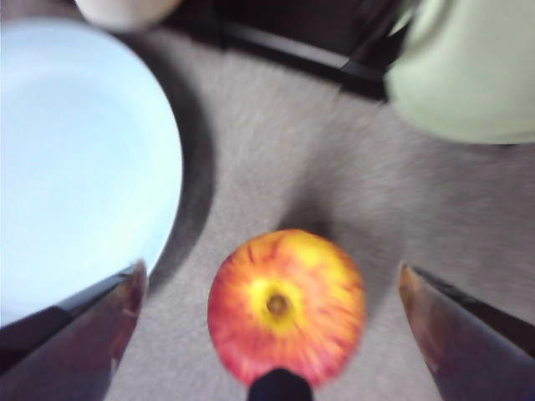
> Operator question: is the blue plate seen at <75, 166> on the right of the gripper?
No.
> How far vertically does the apple seen at <287, 305> sit from the gripper's forward line, in the gripper's own frame? Roughly is fine. Don't use digits.
Down by two centimetres.
> I need to know whether the sage-green plate seen at <468, 72> is less than 6 centimetres from the hand's fingertips.
No.
> How far to go forward till I'm level with the blue plate seen at <75, 166>? Roughly is fine. Don't use digits.
Eleven centimetres.
> How far away does the apple seen at <287, 305> sit from the point where this was shot? Roughly is fine. Don't use digits.
Fifteen centimetres.
